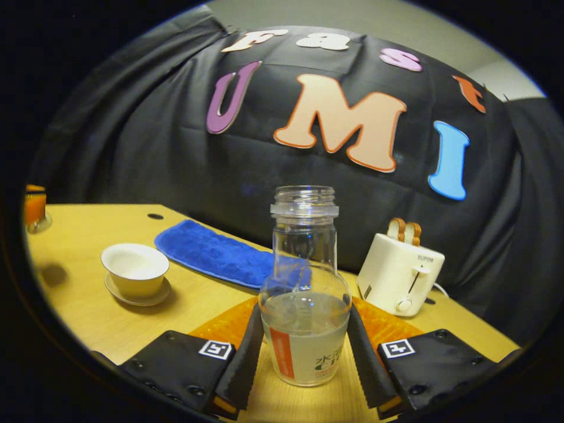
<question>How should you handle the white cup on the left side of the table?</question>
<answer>Grip it gently and keep it level so it doesn't slip off its saucer or chip.</answer>
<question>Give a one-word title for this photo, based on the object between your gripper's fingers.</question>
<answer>Bottle</answer>
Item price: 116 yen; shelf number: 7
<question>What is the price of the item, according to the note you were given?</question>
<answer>116 yen</answer>
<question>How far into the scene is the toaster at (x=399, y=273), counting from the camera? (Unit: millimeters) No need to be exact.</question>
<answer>235 mm.</answer>
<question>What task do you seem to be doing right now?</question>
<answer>Grasping an open bottle</answer>
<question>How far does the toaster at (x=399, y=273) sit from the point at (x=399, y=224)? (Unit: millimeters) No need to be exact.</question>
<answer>141 mm.</answer>
